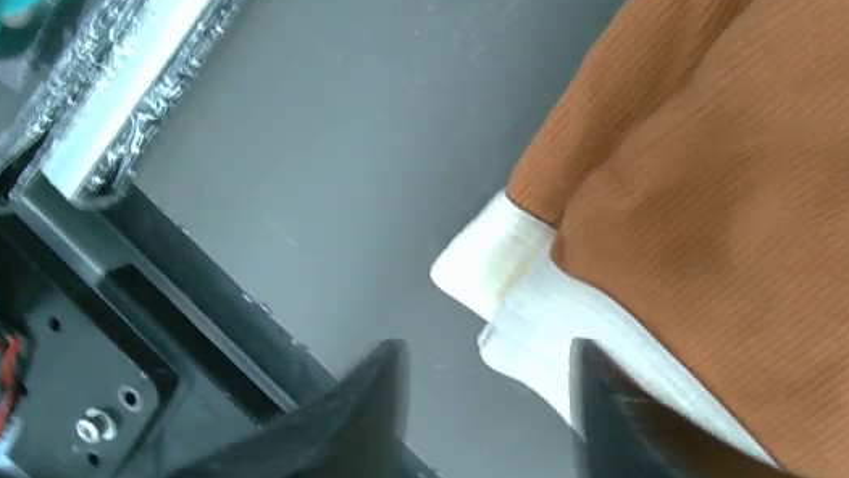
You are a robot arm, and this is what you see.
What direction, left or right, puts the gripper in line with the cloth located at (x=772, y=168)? right
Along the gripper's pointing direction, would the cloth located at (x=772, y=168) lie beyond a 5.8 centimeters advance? nope
